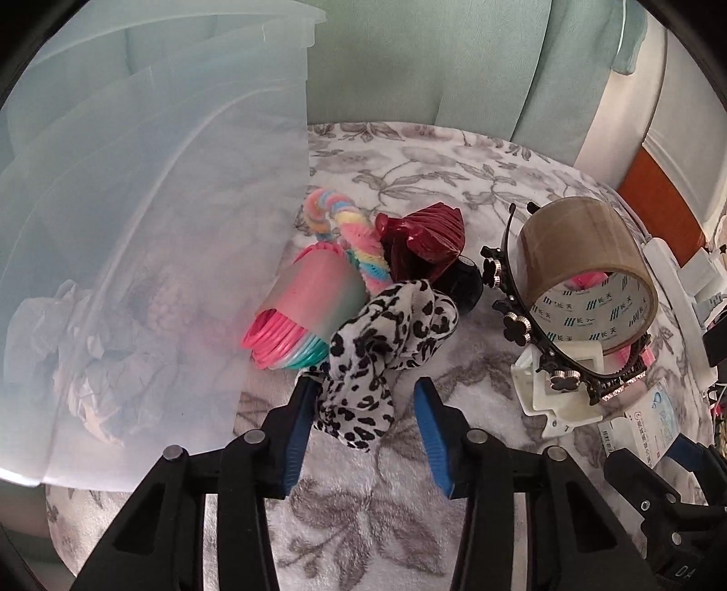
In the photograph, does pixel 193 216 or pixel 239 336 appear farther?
pixel 239 336

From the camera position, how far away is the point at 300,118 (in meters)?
0.17

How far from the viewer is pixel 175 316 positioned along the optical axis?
0.250 ft

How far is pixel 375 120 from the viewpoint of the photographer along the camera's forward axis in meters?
0.30

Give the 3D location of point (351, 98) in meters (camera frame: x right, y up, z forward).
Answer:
(-0.013, 0.266, 0.273)

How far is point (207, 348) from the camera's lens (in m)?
0.10

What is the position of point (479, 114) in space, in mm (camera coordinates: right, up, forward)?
(148, 250, 264)

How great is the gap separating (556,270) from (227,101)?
0.15 m

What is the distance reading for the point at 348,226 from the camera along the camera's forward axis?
96mm

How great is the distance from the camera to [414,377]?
14.1 centimetres

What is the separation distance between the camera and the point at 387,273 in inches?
3.84

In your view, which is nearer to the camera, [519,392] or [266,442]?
[266,442]

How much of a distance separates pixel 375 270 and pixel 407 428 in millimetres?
79

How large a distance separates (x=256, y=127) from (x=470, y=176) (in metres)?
0.23

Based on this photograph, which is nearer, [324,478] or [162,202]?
[162,202]

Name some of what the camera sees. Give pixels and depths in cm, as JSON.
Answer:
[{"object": "translucent container", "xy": [150, 254], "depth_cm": 5.9}]

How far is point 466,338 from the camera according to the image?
0.501 ft

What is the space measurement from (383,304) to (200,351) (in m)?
0.07
